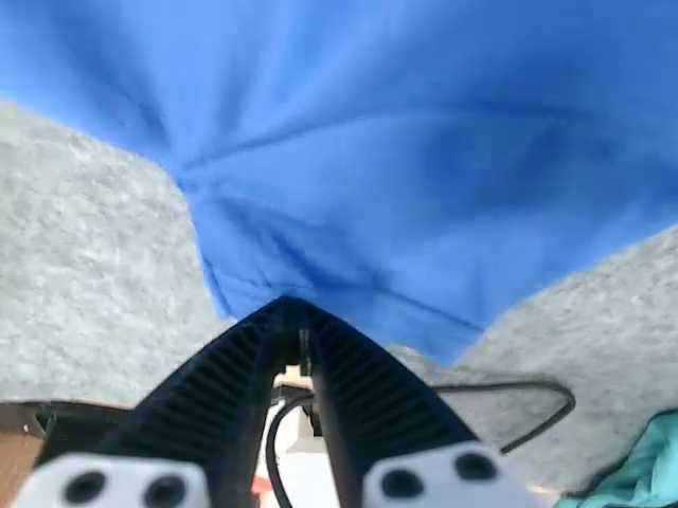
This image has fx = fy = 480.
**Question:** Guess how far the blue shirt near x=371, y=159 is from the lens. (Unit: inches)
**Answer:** Depth: 5.1 in.

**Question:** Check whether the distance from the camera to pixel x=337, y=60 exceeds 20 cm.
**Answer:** No

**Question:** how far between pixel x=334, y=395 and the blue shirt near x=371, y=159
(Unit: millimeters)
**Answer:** Best guess: 63 mm.

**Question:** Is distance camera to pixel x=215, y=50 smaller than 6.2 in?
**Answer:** Yes

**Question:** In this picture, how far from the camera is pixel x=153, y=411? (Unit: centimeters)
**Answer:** Its depth is about 9.0 cm.

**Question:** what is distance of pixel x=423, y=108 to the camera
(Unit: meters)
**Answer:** Around 0.119 m.

